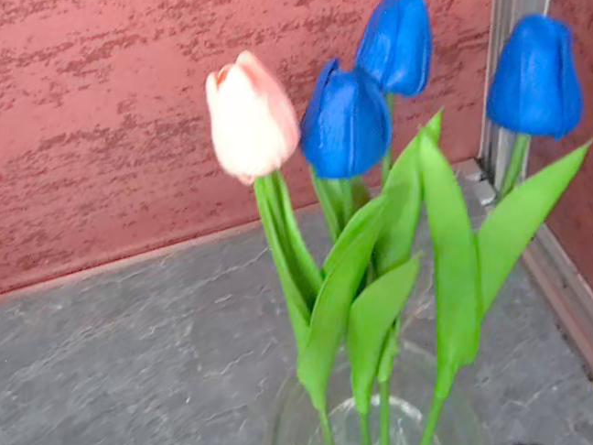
- the blue tulip seen at (346, 124) measured width: 4cm
- Euclidean the blue tulip seen at (346, 124)–the pink tulip seen at (254, 132): 4cm
- width (the pink tulip seen at (254, 132)): 3cm
